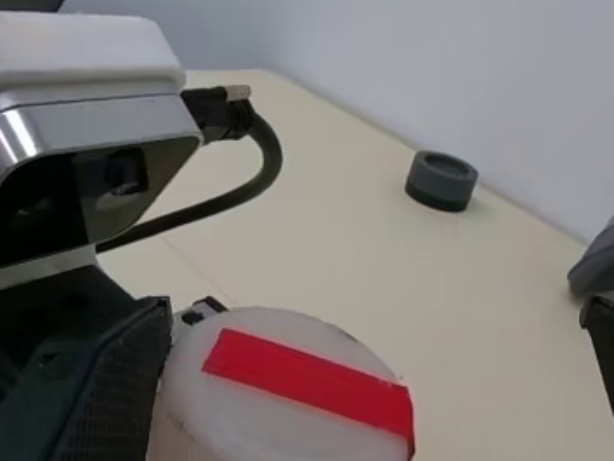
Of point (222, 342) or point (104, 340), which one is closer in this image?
point (104, 340)

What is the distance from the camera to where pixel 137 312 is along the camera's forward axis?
3.67 inches

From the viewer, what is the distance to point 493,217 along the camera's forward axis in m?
0.654

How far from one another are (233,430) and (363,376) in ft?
0.083

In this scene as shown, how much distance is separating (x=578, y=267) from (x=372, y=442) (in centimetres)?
51.8

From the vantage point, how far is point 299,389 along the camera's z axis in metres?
0.106

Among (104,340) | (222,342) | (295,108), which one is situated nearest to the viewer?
(104,340)

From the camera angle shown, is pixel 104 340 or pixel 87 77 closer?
pixel 104 340

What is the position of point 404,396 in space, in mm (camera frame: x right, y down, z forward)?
(16, 27, 111)

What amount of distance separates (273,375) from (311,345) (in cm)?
1.1

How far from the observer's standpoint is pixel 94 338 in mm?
81

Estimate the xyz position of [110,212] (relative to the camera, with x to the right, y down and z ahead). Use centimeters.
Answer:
(-4.1, -0.4, 14.2)

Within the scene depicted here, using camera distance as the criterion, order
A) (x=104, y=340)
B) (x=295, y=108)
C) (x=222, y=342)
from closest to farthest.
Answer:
(x=104, y=340) < (x=222, y=342) < (x=295, y=108)

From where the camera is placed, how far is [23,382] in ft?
0.241

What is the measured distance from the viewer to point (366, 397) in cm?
10.8

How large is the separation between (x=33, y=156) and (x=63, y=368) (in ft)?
0.151

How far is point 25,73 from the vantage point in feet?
0.366

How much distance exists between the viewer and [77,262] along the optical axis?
16.3cm

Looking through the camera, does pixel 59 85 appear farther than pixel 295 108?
No

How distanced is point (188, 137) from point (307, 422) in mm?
59

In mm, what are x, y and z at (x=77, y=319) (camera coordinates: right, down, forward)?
(-52, 20, 155)

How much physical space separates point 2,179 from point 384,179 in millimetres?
582

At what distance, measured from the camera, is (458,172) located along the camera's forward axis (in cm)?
68.5
